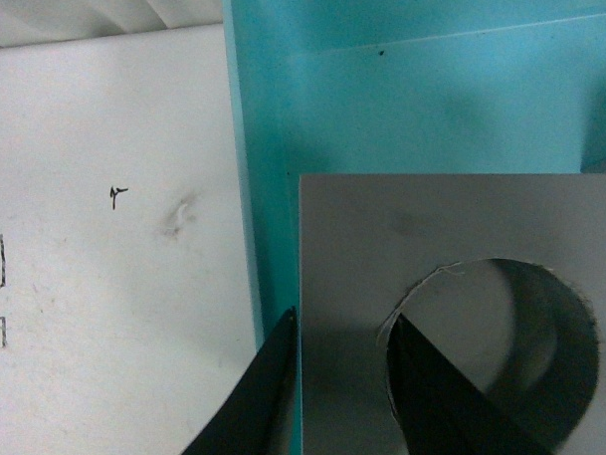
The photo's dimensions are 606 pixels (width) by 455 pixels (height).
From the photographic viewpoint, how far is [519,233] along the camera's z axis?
0.09 meters

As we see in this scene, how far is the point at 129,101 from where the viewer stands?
0.868 feet

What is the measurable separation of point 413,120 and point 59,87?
9.42 inches

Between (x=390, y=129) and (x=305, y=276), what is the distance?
181 mm

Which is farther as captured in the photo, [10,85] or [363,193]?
[10,85]

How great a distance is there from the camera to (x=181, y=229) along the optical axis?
25.1 cm

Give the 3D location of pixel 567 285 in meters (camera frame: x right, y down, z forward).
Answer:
(0.063, 0.014, 0.095)

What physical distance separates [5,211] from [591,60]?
0.39m

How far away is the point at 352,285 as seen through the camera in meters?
0.09

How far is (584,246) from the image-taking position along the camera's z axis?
9.5 centimetres

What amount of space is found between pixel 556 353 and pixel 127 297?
0.746 feet

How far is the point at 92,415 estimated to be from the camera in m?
0.24

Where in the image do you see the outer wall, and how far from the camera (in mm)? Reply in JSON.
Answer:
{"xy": [343, 328], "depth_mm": 92}

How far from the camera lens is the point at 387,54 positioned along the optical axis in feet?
0.84

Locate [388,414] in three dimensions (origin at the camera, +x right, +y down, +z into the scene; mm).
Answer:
(20, 44, 93)

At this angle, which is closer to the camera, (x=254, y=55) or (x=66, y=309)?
(x=254, y=55)

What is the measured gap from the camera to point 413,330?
0.09 metres

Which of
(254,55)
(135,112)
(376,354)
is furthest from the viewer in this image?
(135,112)
